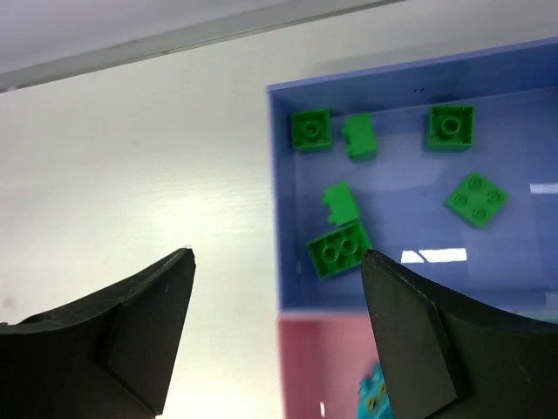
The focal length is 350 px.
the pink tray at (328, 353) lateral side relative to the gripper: right
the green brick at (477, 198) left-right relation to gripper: right
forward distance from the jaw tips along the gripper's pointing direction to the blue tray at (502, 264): 0.062 m
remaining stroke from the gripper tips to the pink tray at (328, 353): 0.018 m
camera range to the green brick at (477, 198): 0.259 m
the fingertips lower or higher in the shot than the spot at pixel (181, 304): higher
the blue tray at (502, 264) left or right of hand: right
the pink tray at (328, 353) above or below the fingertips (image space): below
